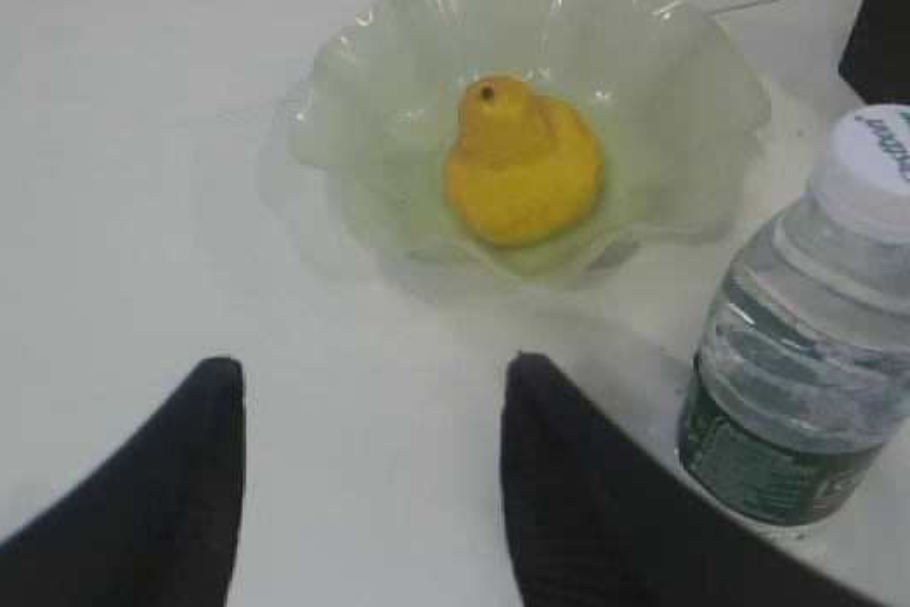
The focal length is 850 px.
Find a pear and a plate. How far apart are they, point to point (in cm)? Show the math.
Pear: pixel (520, 167), depth ≈ 37.6 cm
Plate: pixel (373, 117), depth ≈ 46.4 cm
Offset in the image plane ≈ 7.0 cm
Depth offset = 46.4 - 37.6 = 8.8 cm
Total distance = √(offset in the image plane² + depth offset²) = √(7.0² + 8.8²) = 11.2 cm
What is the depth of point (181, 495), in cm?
8.4
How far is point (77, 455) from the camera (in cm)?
37.5
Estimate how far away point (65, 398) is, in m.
0.395
